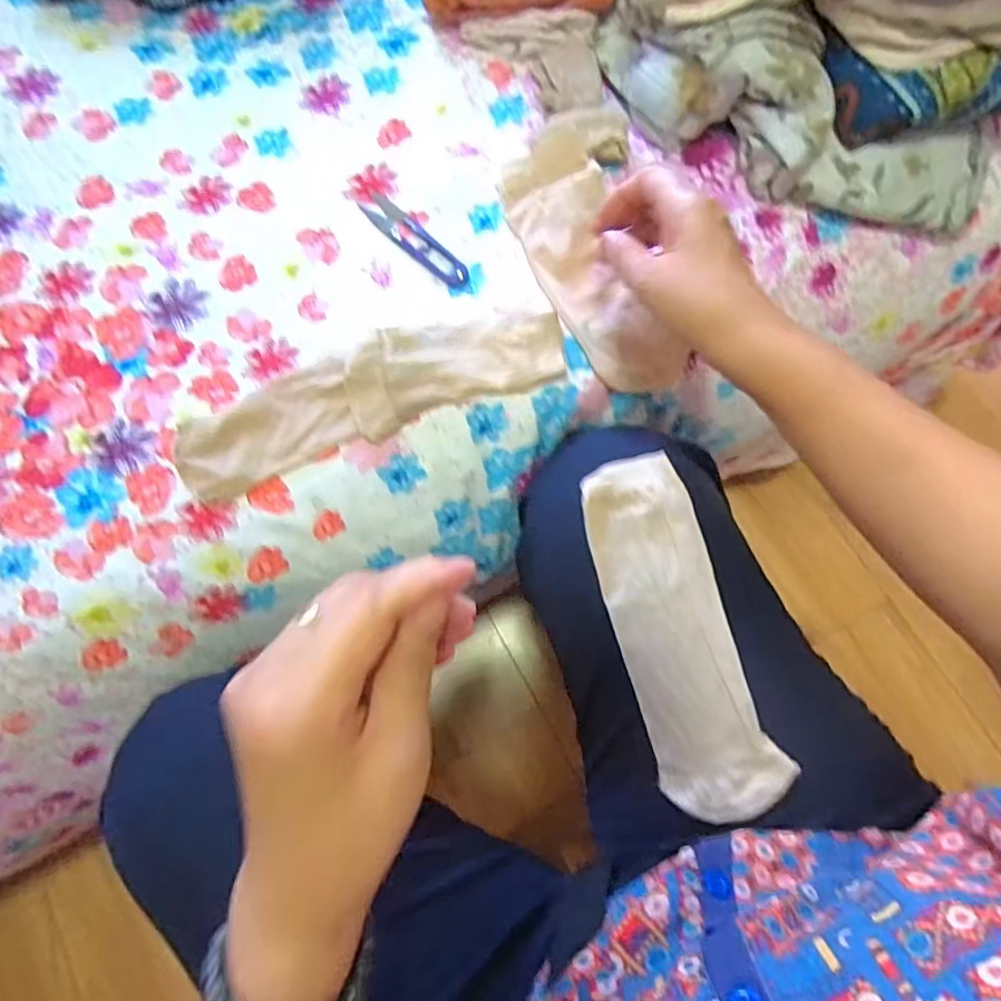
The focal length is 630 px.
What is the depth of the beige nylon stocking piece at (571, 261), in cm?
46.0
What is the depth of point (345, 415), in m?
0.428
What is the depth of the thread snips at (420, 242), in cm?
46.7
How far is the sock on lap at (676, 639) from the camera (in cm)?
38.4
